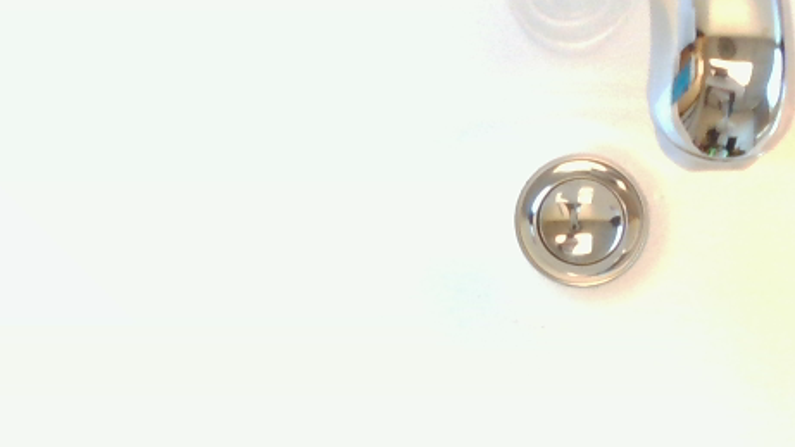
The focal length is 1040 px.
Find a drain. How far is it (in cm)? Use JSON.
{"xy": [582, 220], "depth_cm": 39.5}
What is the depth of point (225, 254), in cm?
39.9
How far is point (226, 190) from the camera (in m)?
0.401
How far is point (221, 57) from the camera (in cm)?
40.4
